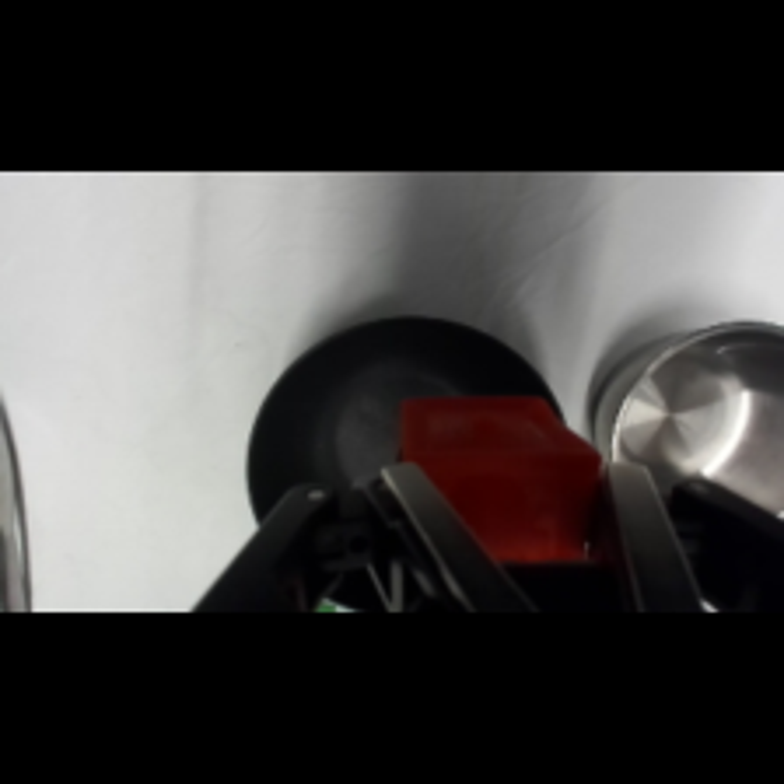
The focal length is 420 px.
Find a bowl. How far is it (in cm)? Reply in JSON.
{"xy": [334, 411], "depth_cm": 28.0}
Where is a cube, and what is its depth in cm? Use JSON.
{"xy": [498, 477], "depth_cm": 11.9}
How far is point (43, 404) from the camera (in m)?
0.277
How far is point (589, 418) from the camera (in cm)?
29.0
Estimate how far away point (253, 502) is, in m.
0.227
